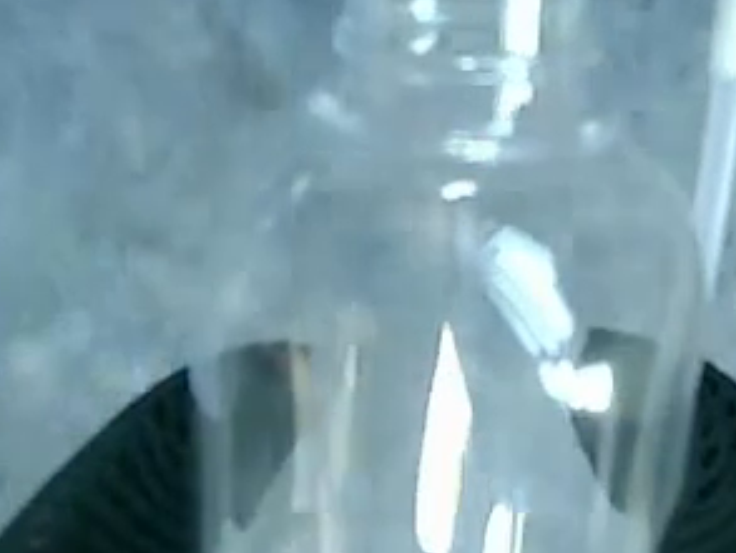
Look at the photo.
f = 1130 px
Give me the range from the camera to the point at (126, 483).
roughly 10.4 centimetres

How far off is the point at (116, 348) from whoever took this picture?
roughly 16.3 centimetres

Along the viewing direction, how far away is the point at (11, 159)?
roughly 15.3 centimetres

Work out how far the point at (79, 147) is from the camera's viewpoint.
roughly 15.2 centimetres

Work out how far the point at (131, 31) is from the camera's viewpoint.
roughly 14.5 centimetres

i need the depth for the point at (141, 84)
roughly 14.8 centimetres

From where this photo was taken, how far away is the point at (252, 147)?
roughly 14.9 centimetres

